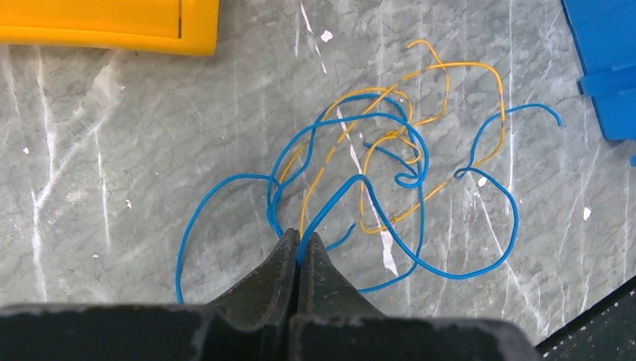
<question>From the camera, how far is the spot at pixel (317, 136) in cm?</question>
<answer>23.1</answer>
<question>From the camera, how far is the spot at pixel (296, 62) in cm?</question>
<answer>22.7</answer>
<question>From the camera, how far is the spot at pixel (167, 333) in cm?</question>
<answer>3.3</answer>
